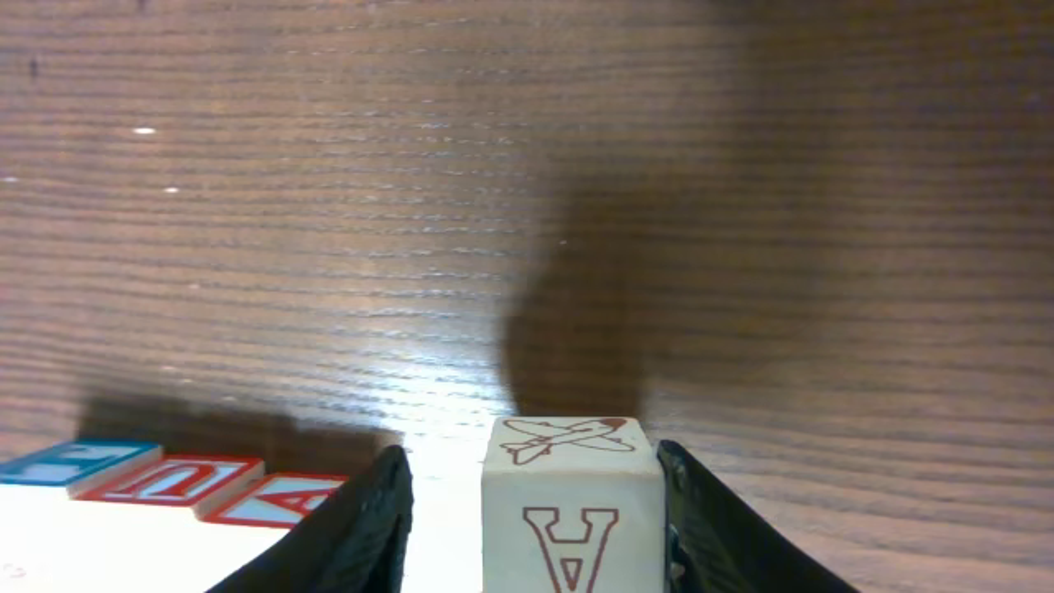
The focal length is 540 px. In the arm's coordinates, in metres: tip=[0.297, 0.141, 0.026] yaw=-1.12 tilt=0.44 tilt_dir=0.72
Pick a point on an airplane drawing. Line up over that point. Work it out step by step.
Airplane drawing: pixel (587, 434)
Going straight down, the gripper lands at: (520, 490)
Offset right in the picture ≈ 0.012 m
Offset up in the picture ≈ 0.008 m
Picture right, in the arm's axes = (cos(yaw), sin(yaw)) = (cos(-1.12), sin(-1.12)) = (0.436, -0.900)
Picture up, in the arm's axes = (-sin(yaw), cos(yaw)) = (0.900, 0.436)
Move = offset right × picture right + offset up × picture up = 0.012 × (0.436, -0.900) + 0.008 × (0.900, 0.436) = (0.012, -0.007) m
Target = tip + move = (0.297, 0.141) + (0.012, -0.007) = (0.309, 0.134) m
Distance to move = √(0.012² + (-0.007)²) = 0.014 m
Already lined up (within 0.02 m)? 0.014 < 0.02, so yes
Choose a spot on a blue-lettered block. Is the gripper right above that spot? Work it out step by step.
Blue-lettered block: pixel (63, 470)
Going straight down, the gripper lands at: (520, 490)
Offset right in the picture ≈ -0.113 m
Offset up in the picture ≈ -0.009 m (measured in the arm's xy plane; from this camera angle, the point appears above the landing spot)
Picture right, in the arm's axes = (cos(yaw), sin(yaw)) = (cos(-1.12), sin(-1.12)) = (0.436, -0.900)
Picture up, in the arm's axes = (-sin(yaw), cos(yaw)) = (0.900, 0.436)
Move = offset right × picture right + offset up × picture up = -0.113 × (0.436, -0.900) + (-0.009) × (0.900, 0.436) = (-0.057, 0.098) m
Target = tip + move = (0.297, 0.141) + (-0.057, 0.098) = (0.240, 0.239) m
Distance to move = √((-0.057)² + 0.098²) = 0.113 m
Lined up (within 0.02 m)? 0.113 ≥ 0.02, so no
